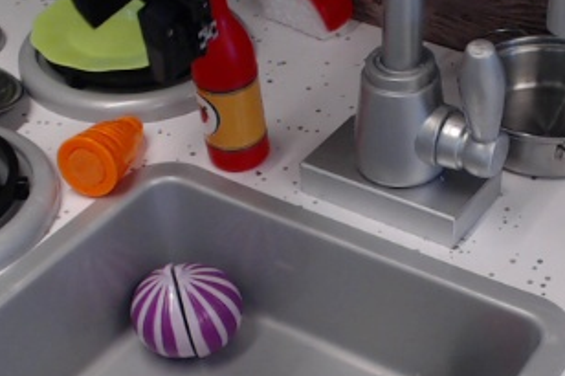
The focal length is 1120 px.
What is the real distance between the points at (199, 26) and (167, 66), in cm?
3.2
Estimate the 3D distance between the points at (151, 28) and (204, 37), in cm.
2.2
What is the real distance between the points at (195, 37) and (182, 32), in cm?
0.9
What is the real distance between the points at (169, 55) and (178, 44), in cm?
0.6
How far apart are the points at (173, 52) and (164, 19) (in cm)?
2.0
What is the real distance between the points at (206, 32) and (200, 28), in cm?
0.4
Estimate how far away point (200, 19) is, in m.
0.457
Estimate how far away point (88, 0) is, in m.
0.509
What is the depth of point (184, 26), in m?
0.462
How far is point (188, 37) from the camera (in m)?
0.467
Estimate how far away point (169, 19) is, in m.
0.456
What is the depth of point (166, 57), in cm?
47.5
